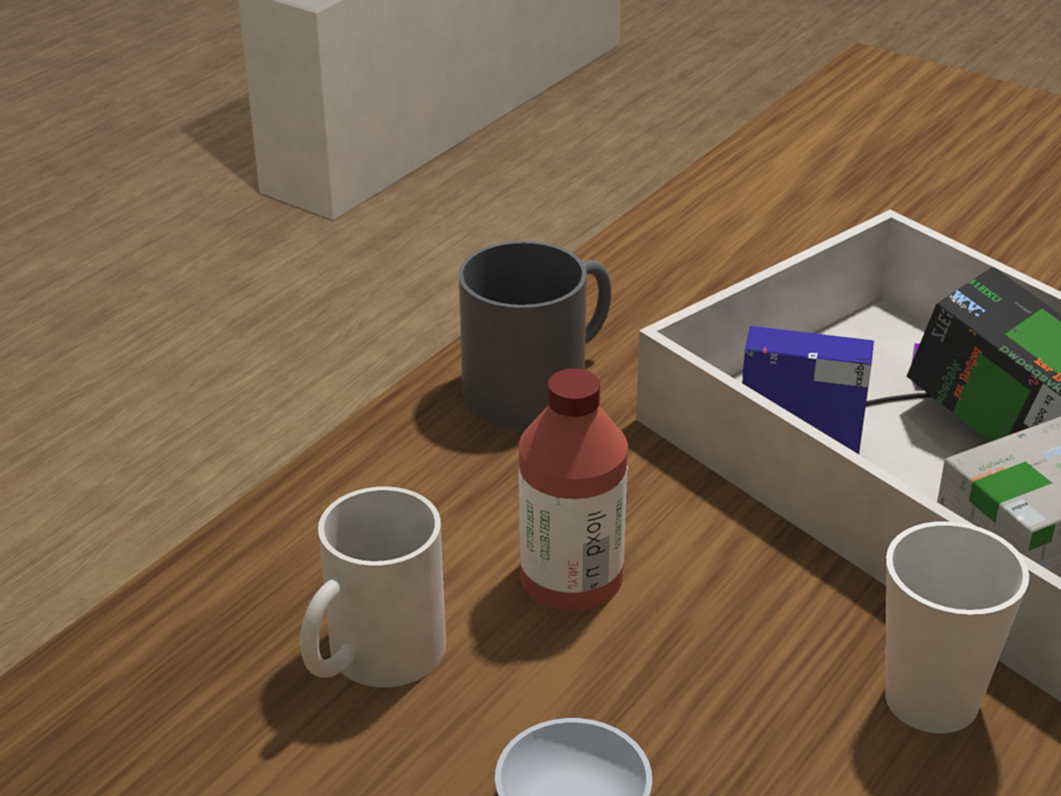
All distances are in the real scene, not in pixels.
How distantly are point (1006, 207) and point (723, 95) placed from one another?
71.94 inches

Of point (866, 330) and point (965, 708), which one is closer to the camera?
point (965, 708)

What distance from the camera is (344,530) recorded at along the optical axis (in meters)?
0.972

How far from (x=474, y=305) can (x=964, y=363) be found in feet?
1.088

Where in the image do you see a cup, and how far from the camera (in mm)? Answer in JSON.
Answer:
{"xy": [943, 640], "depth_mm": 887}

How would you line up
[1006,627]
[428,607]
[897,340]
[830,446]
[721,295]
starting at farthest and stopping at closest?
[897,340]
[721,295]
[830,446]
[428,607]
[1006,627]

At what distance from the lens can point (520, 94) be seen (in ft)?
10.343

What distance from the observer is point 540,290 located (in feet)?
3.951

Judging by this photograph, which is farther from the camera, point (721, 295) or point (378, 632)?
point (721, 295)

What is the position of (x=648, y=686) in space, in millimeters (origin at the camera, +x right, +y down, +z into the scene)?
(68, 167, 969)

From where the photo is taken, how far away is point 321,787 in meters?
0.908

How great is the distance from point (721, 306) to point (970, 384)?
0.178 meters

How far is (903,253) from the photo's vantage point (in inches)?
49.96

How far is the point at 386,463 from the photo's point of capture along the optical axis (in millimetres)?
1142

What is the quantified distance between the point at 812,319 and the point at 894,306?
3.20 inches

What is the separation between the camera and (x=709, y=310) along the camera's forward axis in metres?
1.167

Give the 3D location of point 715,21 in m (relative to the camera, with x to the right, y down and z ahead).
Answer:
(0.387, -0.786, 3.495)

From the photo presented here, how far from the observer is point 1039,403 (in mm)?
1088

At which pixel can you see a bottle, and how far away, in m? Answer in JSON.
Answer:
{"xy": [572, 498], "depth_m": 0.970}
